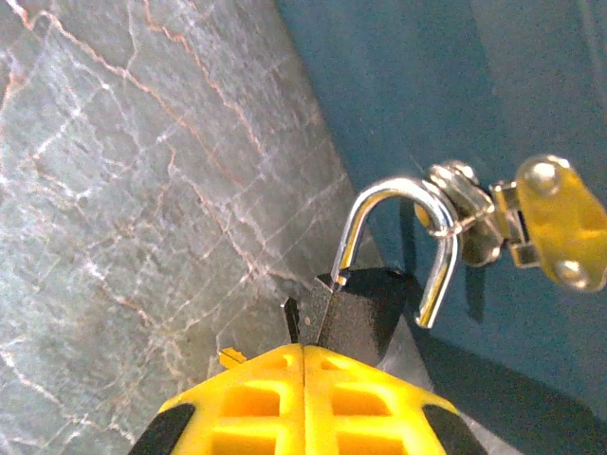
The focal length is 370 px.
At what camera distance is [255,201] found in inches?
4.02

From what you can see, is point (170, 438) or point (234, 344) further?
point (234, 344)

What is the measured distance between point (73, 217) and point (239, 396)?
5.6 centimetres

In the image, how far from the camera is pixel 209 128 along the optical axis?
0.315 ft

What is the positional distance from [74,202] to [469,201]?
86mm

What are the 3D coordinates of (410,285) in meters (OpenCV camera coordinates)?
(0.030, 0.018, 0.107)

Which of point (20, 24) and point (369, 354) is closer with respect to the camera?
point (20, 24)

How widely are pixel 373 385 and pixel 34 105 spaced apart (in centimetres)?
9.4

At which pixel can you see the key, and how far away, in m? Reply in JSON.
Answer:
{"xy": [292, 320], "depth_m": 0.108}

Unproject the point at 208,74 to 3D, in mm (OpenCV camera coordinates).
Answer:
(-26, -39, 95)

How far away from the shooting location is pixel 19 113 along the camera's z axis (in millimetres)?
80

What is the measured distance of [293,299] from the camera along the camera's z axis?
0.11m

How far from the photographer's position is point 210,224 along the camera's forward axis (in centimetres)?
9.8

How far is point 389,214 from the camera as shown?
100 mm

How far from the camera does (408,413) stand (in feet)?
0.20

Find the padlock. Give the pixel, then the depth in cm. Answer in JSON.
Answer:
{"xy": [365, 308], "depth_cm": 9.5}

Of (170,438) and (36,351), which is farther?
(36,351)

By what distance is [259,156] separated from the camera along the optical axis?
0.10 m

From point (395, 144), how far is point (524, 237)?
0.111 feet
